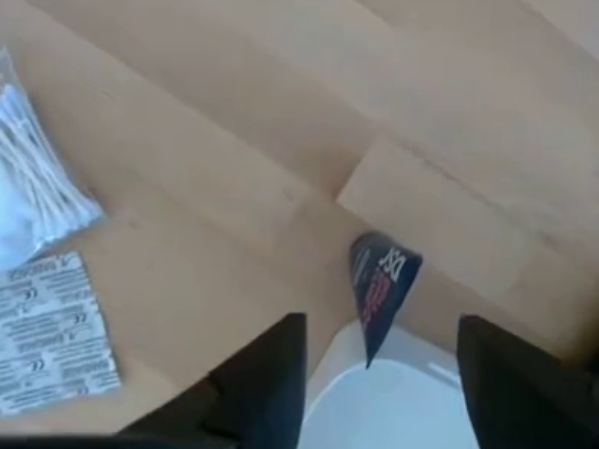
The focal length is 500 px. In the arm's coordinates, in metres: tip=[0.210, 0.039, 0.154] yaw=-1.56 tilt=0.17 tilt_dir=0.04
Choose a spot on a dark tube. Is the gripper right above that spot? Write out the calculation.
Dark tube: at (382, 291)
Spot straight below the gripper: (362, 228)
Error right in the image ≈ 0.005 m
Error up in the image ≈ -0.014 m
Image right, in the arm's axes = (cos(yaw), sin(yaw)) = (cos(-1.56), sin(-1.56)) = (0.011, -1.000)
Image up, in the arm's axes = (-sin(yaw), cos(yaw)) = (1.000, 0.011)
Move = error right × image right + error up × image up = 0.005 × (0.011, -1.000) + (-0.014) × (1.000, 0.011) = (-0.014, -0.005) m
Target = tip + move = (0.210, 0.039) + (-0.014, -0.005) = (0.196, 0.034) m
Distance to move = √((-0.014)² + (-0.005)²) = 0.015 m
Lined up (within 0.02 m)? 0.015 < 0.02, so yes
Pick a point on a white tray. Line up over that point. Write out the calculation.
White tray: at (389, 440)
Spot straight below the gripper: (362, 228)
Error right in the image ≈ 0.019 m
Error up in the image ≈ -0.131 m
Image right, in the arm's axes = (cos(yaw), sin(yaw)) = (cos(-1.56), sin(-1.56)) = (0.011, -1.000)
Image up, in the arm's axes = (-sin(yaw), cos(yaw)) = (1.000, 0.011)
Move = error right × image right + error up × image up = 0.019 × (0.011, -1.000) + (-0.131) × (1.000, 0.011) = (-0.131, -0.020) m
Target = tip + move = (0.210, 0.039) + (-0.131, -0.020) = (0.079, 0.019) m
Distance to move = √((-0.131)² + (-0.020)²) = 0.133 m
Lined up already (within 0.02 m)? 0.133 ≥ 0.02, so no
